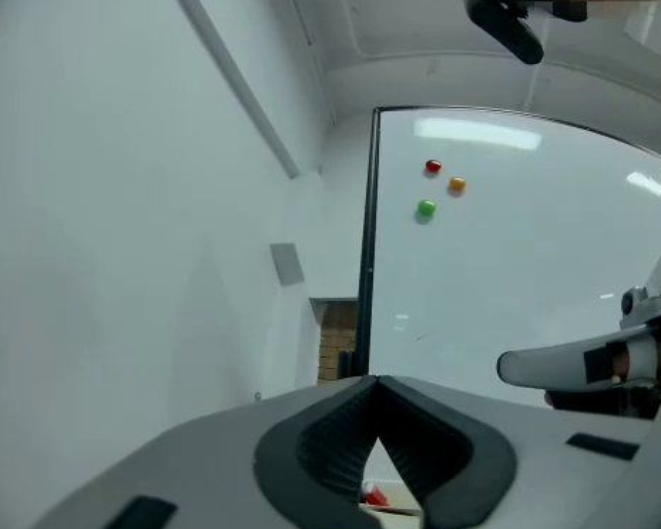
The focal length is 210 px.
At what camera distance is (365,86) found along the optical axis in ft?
4.73

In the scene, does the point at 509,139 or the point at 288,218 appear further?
the point at 288,218

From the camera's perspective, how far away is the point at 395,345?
9.90 inches

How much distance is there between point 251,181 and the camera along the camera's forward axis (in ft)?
3.16

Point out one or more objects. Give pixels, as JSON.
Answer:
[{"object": "box", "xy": [389, 521]}]

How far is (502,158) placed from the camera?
0.31m

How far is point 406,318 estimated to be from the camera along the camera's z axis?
10.25 inches

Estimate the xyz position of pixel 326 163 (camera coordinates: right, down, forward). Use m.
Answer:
(-0.043, -0.734, 1.502)

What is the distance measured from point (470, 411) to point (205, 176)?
3.059ft

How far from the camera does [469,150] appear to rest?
341mm

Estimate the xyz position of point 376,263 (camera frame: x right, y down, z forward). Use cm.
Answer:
(6.6, -0.2, 30.4)

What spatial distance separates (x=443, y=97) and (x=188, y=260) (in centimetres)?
203.0

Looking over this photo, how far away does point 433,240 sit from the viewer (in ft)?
0.96

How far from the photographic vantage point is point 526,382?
0.08m

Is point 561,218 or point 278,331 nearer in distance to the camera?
point 561,218

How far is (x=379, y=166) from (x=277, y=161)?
36.64 inches

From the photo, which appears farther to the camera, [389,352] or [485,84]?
[485,84]

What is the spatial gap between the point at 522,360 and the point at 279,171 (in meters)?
1.28
